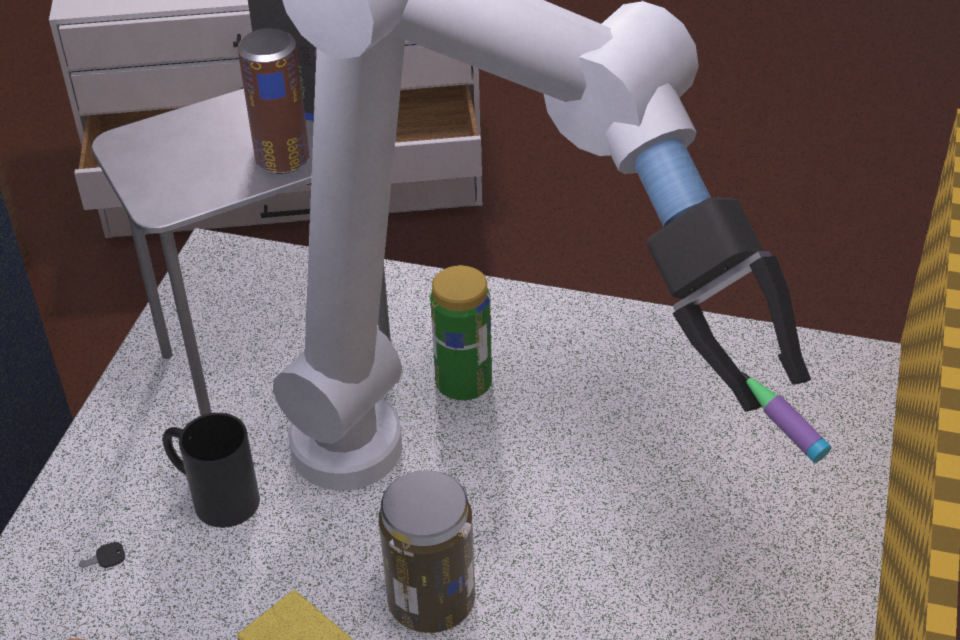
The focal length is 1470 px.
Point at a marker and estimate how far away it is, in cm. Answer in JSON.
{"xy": [790, 421], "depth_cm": 111.0}
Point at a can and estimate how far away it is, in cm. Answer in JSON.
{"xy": [274, 100], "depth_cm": 134.9}
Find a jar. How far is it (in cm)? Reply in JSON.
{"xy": [427, 551], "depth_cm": 129.9}
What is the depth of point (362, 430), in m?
1.50
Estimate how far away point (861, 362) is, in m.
1.64
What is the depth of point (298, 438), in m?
1.52
